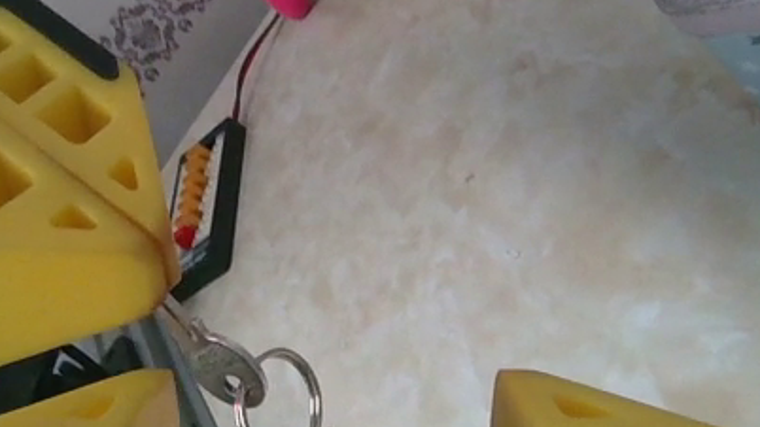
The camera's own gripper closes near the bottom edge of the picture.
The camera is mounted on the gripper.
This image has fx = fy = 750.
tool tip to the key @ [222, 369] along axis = 1.2 inches
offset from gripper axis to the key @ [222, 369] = left 0.8 inches, down 0.9 inches
